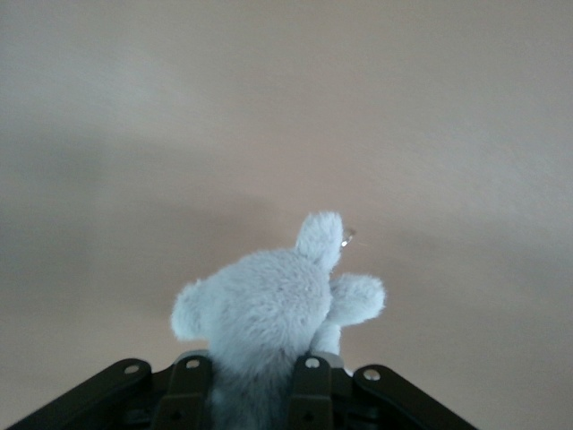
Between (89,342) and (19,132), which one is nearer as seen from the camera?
(19,132)

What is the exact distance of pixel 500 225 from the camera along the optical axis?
267 mm

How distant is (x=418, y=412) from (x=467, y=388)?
0.803 ft

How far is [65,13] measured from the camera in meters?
0.26

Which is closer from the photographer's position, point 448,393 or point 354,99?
point 354,99

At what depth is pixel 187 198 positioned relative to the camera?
0.909ft

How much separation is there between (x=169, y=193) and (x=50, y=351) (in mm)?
182

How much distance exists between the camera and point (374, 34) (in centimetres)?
25.1

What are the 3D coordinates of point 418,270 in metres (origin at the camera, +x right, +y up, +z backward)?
(0.103, -0.041, -0.276)

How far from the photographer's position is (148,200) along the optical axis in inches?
10.99

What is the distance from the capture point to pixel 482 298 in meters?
0.28

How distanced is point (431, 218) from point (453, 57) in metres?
0.12

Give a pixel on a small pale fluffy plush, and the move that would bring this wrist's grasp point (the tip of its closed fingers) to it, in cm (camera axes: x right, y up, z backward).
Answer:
(268, 313), offset (0.2, 2.7, 3.6)

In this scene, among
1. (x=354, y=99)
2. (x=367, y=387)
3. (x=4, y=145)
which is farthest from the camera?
(x=4, y=145)

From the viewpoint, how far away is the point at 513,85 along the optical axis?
0.823ft

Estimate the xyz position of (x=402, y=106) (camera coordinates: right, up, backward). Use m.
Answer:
(0.084, 0.084, -0.257)

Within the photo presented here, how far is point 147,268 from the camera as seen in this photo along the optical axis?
28.8cm

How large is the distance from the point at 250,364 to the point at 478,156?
232mm
